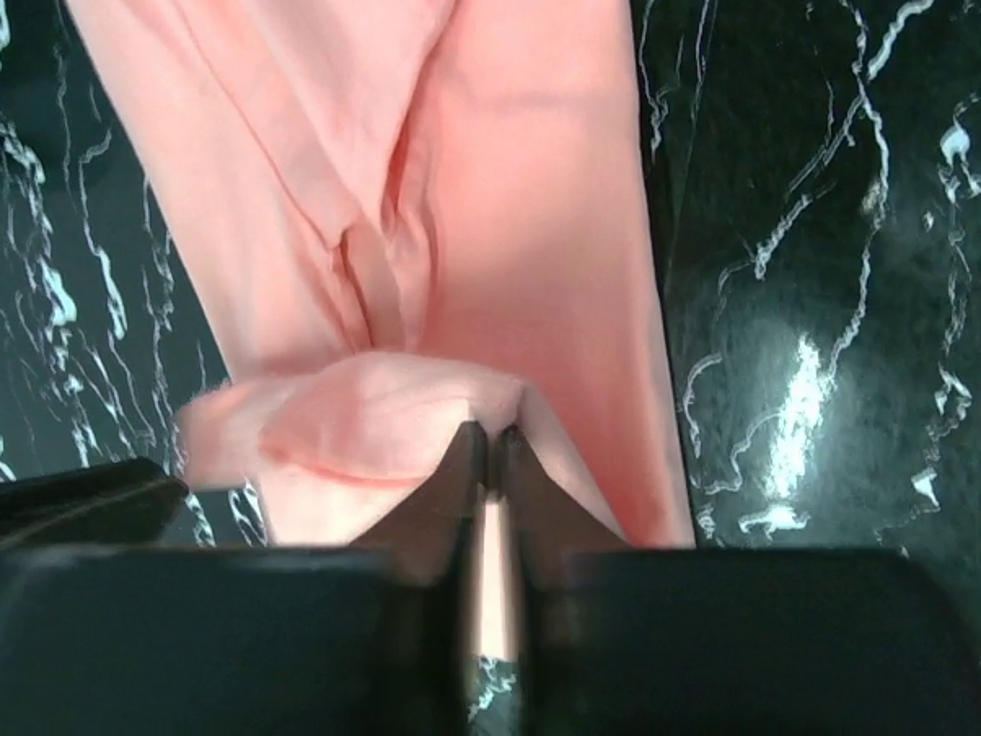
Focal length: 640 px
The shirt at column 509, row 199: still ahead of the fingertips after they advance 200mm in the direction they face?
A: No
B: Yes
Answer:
A
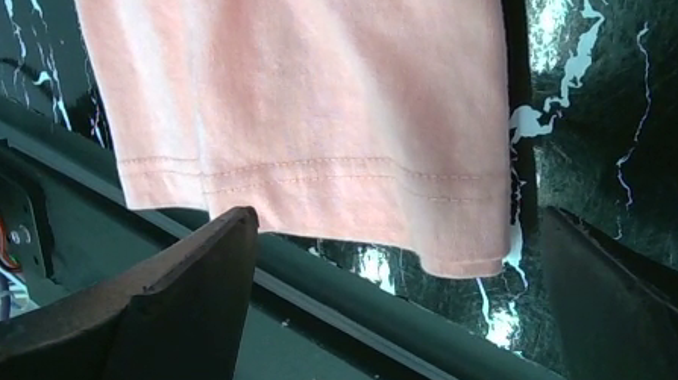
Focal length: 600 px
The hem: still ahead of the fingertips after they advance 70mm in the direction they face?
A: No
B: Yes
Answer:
A
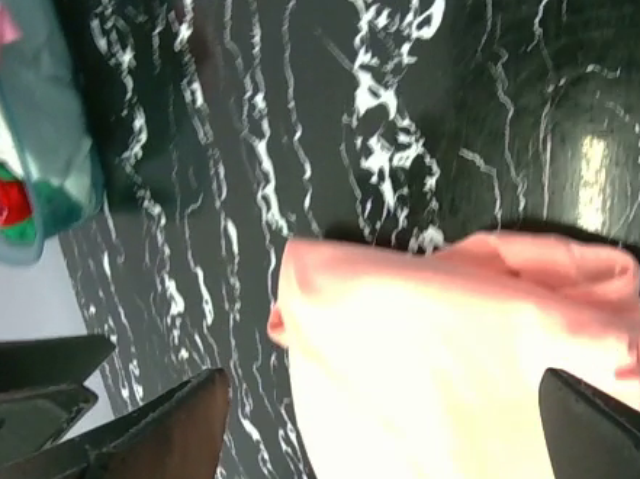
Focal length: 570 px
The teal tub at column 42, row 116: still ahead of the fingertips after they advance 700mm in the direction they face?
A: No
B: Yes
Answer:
A
